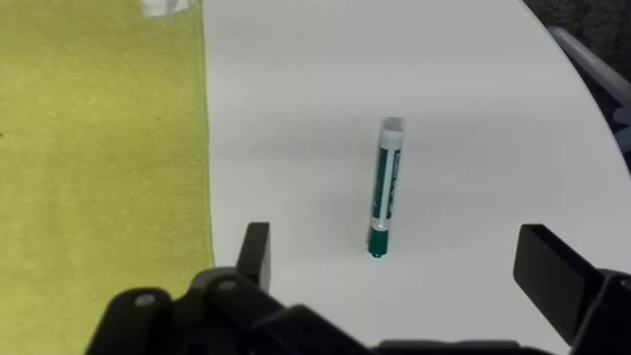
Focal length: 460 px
What's the distance to the marker @ (385, 188) from the camera position? Use a full sentence.
Answer: Seen from the camera, the marker @ (385, 188) lies at a depth of 42.1 cm.
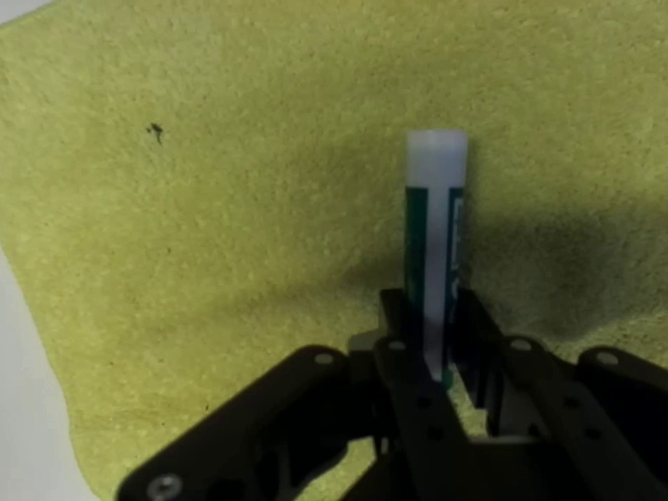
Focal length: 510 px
What's the distance to the yellow towel @ (223, 208) from the camera position? Use a full sentence.
Answer: Seen from the camera, the yellow towel @ (223, 208) lies at a depth of 18.2 cm.
